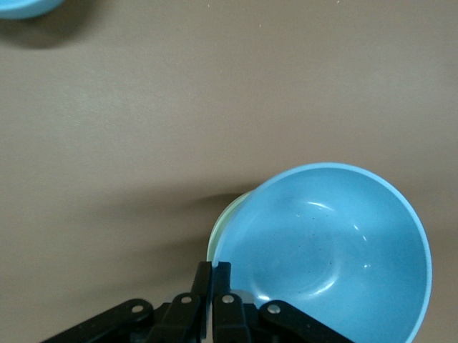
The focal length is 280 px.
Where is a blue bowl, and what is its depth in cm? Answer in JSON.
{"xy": [325, 239], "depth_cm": 19.6}
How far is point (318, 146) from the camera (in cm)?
32.1
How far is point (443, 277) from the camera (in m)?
0.390
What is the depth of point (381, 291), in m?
0.180
